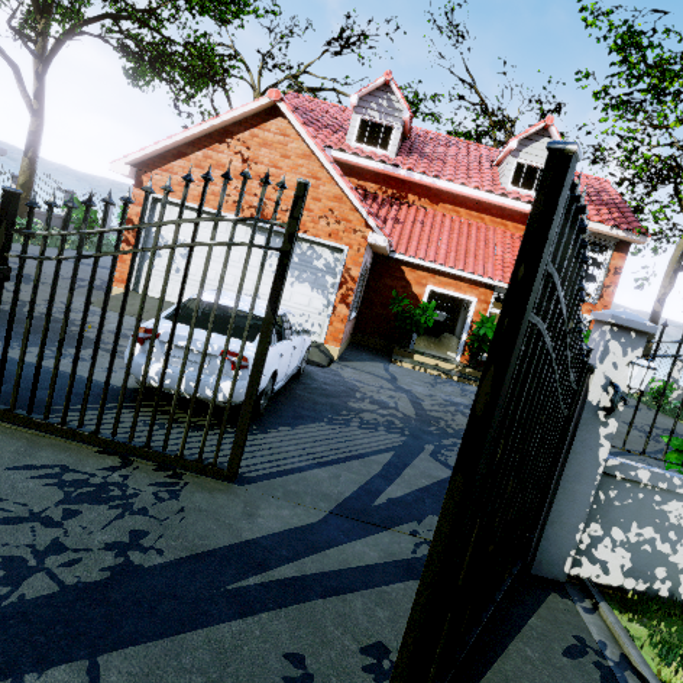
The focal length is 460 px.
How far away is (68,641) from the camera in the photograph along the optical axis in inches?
105

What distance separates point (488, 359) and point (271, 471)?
3.81 metres

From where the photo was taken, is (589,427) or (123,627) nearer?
(123,627)

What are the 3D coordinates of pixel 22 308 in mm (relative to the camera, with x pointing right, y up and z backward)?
(-5937, 639, -9343)

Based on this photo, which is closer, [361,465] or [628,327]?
[628,327]

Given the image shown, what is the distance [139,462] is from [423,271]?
39.8ft

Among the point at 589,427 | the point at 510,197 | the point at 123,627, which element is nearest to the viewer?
the point at 123,627

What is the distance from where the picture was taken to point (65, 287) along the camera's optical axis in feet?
41.4

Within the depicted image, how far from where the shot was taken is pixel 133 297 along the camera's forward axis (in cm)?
1206

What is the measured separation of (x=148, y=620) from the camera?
9.49ft

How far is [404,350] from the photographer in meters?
14.7

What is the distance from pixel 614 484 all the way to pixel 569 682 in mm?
1839

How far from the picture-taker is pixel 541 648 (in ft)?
11.0

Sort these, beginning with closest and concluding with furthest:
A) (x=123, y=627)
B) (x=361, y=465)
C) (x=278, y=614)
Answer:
(x=123, y=627)
(x=278, y=614)
(x=361, y=465)

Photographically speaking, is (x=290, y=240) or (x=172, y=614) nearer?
(x=172, y=614)

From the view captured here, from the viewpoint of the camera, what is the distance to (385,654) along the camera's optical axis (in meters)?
2.99

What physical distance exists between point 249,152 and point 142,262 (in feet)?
12.9

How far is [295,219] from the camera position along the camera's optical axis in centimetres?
420

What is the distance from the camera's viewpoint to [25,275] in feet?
42.0

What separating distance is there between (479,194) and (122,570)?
52.4ft

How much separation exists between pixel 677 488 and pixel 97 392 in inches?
260

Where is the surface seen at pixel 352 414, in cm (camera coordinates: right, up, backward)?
(22, -121, -784)

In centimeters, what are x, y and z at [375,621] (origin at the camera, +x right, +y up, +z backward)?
(25, -195, -326)
